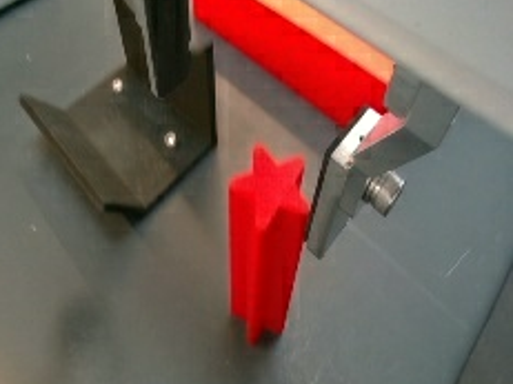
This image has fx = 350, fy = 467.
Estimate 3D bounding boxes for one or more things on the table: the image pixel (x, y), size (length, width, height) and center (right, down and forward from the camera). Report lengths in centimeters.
red star-shaped prism: [267, 207]; [3.3, 3.1, 10.1]; [0.3, 3.2, 18.6] cm

